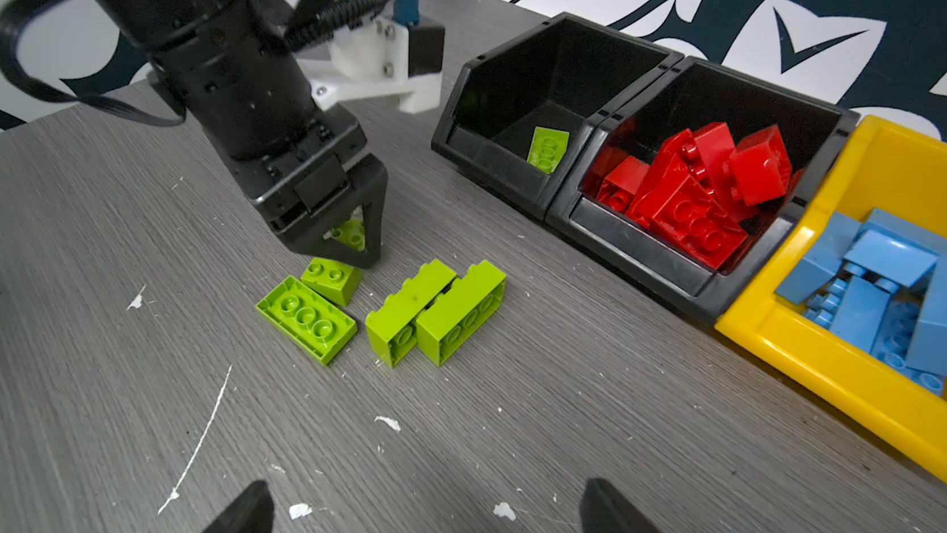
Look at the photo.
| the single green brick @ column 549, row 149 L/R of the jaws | Right |
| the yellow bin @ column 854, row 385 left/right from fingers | Right by 22cm |
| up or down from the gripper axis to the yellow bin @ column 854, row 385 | Down |
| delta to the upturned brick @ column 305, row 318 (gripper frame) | Left by 8cm, then down by 5cm, then forward by 16cm |
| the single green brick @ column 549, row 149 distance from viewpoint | 35cm |
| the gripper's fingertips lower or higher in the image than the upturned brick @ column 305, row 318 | Lower |
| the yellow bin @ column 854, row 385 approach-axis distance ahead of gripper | 9cm |
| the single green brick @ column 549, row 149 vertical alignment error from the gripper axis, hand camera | Up by 3cm |
